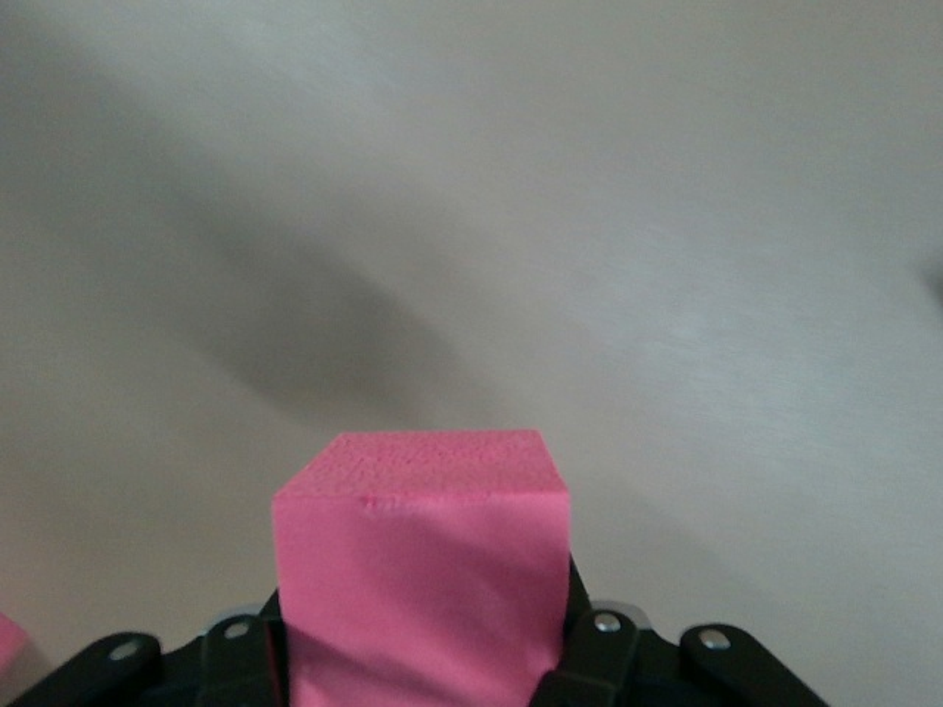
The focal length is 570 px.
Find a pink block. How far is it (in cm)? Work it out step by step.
Pixel: (423, 541)
Edges: (279, 568), (568, 568)
Size in pixels = 568 - 279 = 289 px
Physical size: about 5.8 cm
Distance = focal length * physical size / size in pixels = 570 * 5.8 / 289 = 11.4 cm
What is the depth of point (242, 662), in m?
0.100
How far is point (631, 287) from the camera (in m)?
0.289
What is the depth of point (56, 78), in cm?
29.4
